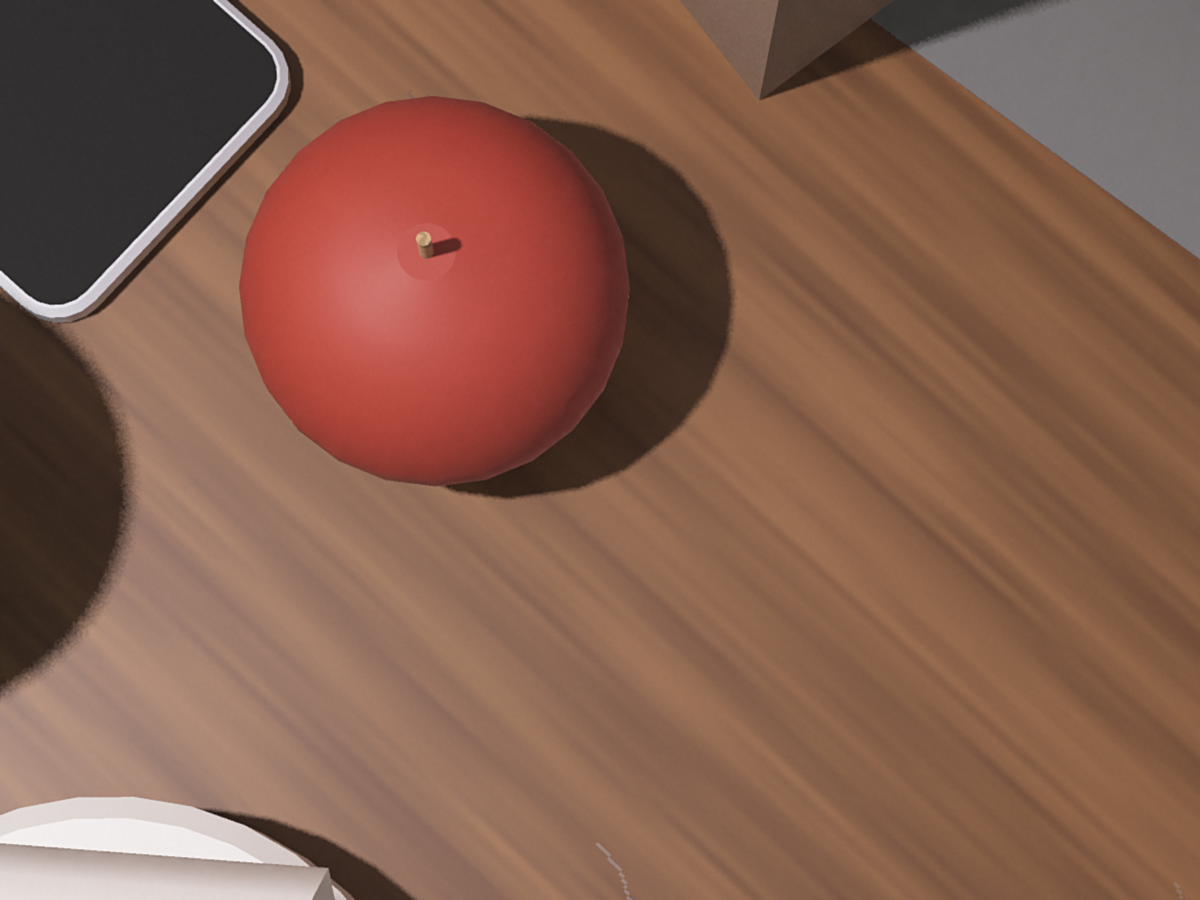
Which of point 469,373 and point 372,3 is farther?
point 372,3

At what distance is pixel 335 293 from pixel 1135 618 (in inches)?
6.64

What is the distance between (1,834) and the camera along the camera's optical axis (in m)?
0.576

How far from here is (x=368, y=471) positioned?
1.936 ft

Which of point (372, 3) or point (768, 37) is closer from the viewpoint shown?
point (768, 37)

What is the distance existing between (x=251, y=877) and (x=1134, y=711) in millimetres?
251

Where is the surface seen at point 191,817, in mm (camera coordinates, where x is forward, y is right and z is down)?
(578, -73, 66)

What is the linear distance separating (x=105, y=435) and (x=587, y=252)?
11.0cm

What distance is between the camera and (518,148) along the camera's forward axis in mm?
574

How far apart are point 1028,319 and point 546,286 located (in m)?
0.111

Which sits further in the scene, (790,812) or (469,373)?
(790,812)

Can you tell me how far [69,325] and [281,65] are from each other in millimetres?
65

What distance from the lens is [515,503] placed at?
2.036 ft

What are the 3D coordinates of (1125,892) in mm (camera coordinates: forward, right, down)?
(609, 99, 83)

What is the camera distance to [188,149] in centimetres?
62.3

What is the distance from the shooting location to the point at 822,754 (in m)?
0.613

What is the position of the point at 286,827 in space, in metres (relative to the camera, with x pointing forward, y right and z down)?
(0.611, -0.059, 0.071)

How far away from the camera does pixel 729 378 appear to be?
0.625 meters

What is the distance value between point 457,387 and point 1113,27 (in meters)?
0.162

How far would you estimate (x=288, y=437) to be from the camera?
2.042 ft

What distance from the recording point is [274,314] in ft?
1.875
